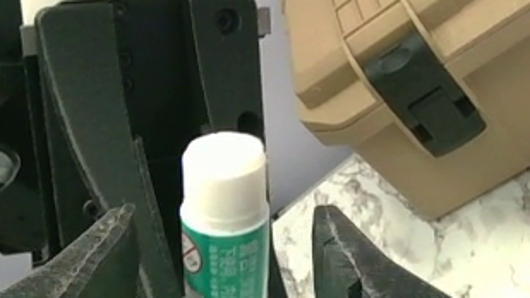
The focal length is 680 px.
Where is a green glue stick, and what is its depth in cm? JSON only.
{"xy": [223, 211], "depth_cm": 13.6}
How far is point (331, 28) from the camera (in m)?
0.55
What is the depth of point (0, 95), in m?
0.28
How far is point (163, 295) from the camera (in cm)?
16.2
